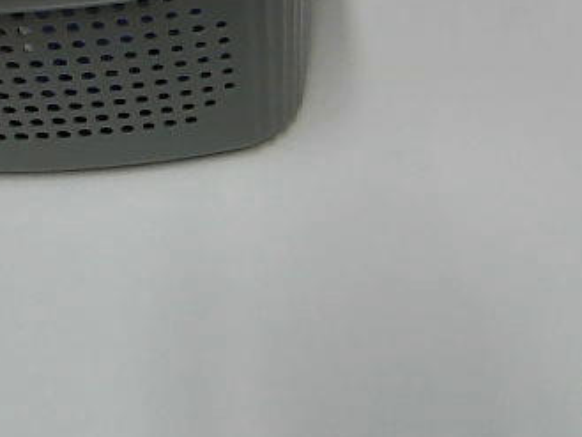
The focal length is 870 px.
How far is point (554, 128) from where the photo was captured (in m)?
0.454

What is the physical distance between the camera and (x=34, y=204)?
0.440 metres

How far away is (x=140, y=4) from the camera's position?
34.3 cm

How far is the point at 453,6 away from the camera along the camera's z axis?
0.508 metres

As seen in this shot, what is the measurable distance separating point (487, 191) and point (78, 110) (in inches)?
7.91

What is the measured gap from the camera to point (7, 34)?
348 mm

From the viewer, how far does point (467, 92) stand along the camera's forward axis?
1.543 ft

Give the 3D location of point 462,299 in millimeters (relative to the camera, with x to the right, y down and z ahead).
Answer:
(76, 36, 402)

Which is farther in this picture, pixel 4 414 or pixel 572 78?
pixel 572 78

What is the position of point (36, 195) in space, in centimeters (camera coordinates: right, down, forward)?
(-13.0, -1.2, 44.3)

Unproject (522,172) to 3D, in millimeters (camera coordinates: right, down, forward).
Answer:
(115, -23, 439)

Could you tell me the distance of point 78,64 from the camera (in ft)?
1.211

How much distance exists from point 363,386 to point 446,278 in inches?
2.56

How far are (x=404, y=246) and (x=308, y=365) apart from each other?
74mm

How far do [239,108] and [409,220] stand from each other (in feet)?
0.321

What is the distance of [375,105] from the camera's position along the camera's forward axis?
468 mm

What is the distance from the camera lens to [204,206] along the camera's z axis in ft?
1.430

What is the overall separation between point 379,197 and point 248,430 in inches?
5.14

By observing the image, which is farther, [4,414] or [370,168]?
[370,168]

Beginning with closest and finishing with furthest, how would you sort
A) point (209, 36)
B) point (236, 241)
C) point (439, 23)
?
point (209, 36) → point (236, 241) → point (439, 23)

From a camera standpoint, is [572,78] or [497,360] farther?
[572,78]

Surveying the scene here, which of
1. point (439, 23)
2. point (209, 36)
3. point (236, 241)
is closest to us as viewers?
point (209, 36)

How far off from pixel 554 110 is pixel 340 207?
12.8 centimetres
